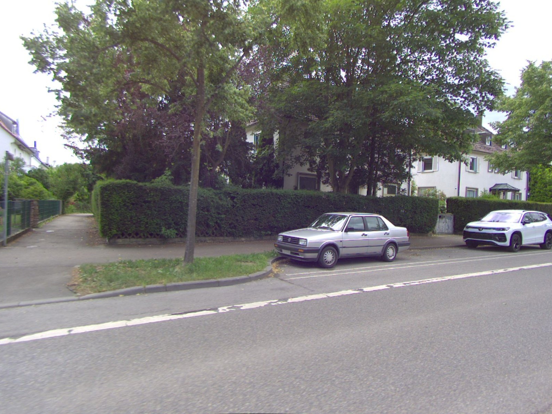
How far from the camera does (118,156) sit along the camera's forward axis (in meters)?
14.6

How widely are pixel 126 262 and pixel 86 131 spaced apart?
288cm

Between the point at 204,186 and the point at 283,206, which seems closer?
the point at 204,186

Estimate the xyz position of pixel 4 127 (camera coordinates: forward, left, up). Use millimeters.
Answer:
(28873, 24025, 6731)

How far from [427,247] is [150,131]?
12.5m

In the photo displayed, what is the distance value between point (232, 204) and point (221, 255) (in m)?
3.94

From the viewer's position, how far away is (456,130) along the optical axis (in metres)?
14.6

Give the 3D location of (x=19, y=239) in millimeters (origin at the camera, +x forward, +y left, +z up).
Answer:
(10130, 7977, -985)

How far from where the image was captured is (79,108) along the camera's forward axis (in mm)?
5431

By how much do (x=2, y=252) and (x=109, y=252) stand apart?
2461 mm

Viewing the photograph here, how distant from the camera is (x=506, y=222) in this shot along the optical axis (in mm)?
14151

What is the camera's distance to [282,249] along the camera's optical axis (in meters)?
9.31

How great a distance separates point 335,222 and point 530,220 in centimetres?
1094

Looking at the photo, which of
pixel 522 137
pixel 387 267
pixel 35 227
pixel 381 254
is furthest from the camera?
pixel 522 137

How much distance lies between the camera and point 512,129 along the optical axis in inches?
761

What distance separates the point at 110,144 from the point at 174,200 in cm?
489

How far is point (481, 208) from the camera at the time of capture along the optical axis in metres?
20.6

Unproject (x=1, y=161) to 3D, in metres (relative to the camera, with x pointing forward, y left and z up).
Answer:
(8.98, 7.55, 1.20)

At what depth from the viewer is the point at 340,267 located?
847 centimetres

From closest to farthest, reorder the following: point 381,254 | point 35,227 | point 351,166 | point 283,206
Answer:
point 381,254 → point 283,206 → point 35,227 → point 351,166

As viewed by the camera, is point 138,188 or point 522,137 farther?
point 522,137

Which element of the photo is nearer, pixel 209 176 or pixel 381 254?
pixel 381 254

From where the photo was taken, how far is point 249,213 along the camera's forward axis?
1256 cm
